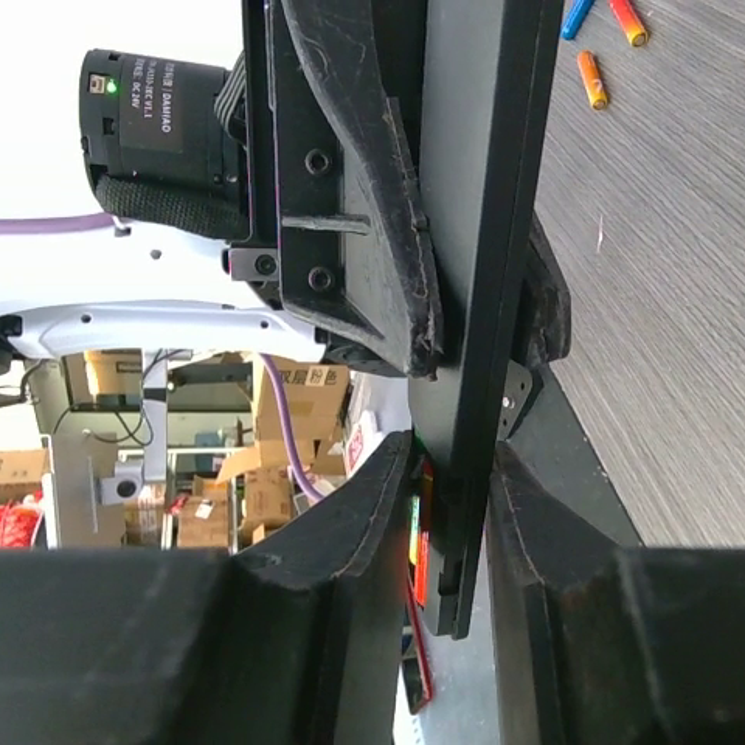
Looking at the image, is the orange battery at pixel [587, 61] situated on the gripper's left or right? Return JSON.
Answer:
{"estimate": "right"}
how far ahead of the gripper tips is the orange battery at pixel [587, 61] along its axis
Report lengths in centimetres. Return JSON.
Answer:
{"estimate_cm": 31.5}
